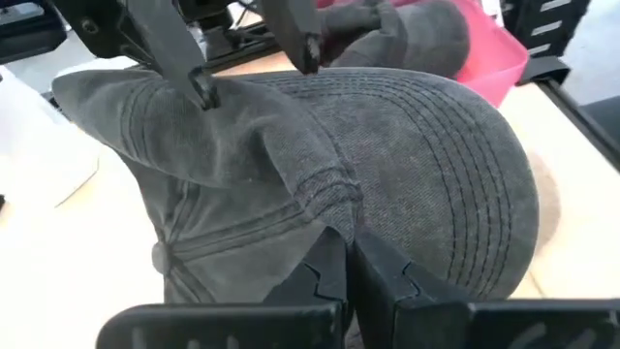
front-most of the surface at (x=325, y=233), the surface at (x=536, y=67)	The surface at (x=325, y=233)
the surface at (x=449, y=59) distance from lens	36.0 centimeters
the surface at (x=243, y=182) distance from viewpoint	13.3 centimeters
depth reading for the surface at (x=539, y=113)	32.6 centimeters
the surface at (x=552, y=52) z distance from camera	57.3 centimeters
